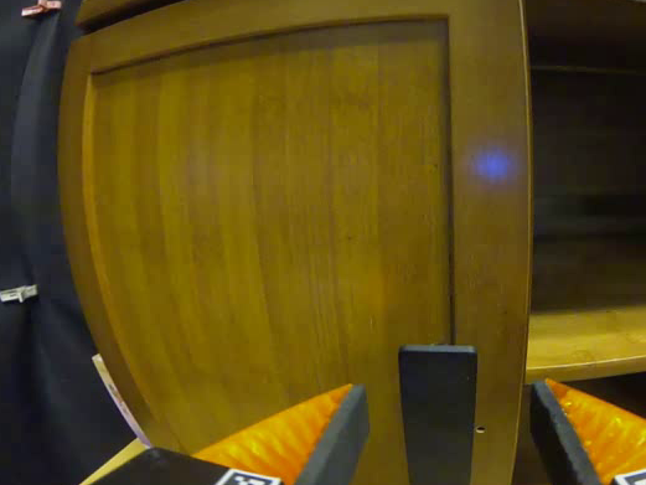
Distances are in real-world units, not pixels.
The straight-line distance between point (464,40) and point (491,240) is 9.9 cm.
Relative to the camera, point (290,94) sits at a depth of 16.9 cm.
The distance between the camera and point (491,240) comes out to 15.7 cm.
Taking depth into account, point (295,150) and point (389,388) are 14.2 cm apart.
